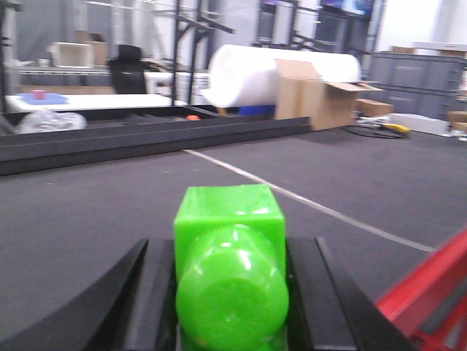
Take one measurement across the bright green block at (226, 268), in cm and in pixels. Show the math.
True span ≈ 3.2 cm
Opposite edges: (176, 269), (286, 267)
Apparent span = √((286 − 176)² + (269 − 267)²) = 110 px
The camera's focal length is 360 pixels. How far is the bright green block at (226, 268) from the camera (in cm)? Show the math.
Distance from the camera = focal length × true span / apparent span = 360 × 3.2 / 110 = 10.5 cm
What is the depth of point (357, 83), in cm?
198.7
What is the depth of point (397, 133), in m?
1.938
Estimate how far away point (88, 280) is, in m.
0.566
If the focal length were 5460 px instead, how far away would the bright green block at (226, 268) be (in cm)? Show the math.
Distance from the camera = focal length × true span / apparent span = 5460 × 3.2 / 110 = 158.8 cm
